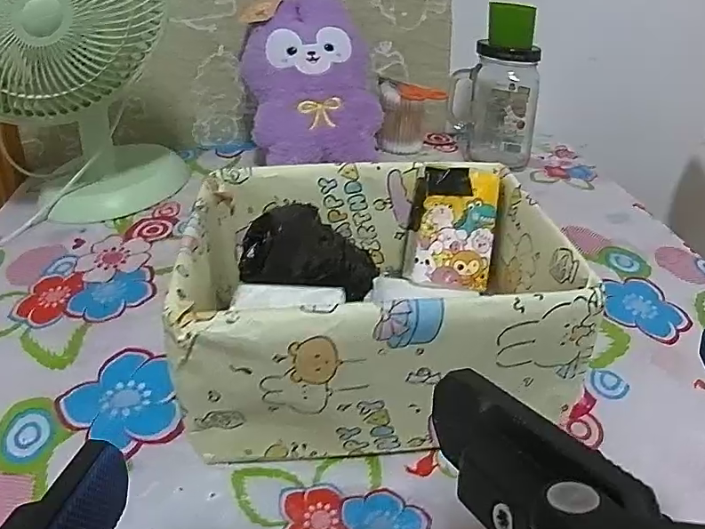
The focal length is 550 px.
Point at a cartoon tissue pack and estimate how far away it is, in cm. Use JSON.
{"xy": [453, 232], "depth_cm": 32.9}
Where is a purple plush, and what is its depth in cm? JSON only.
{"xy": [311, 90], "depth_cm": 53.2}
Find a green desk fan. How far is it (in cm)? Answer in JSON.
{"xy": [49, 45], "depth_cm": 36.5}
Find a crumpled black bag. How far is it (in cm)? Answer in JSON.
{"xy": [302, 250], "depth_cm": 28.3}
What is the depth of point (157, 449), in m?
0.28
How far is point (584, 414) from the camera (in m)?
0.29
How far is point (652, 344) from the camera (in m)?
0.34
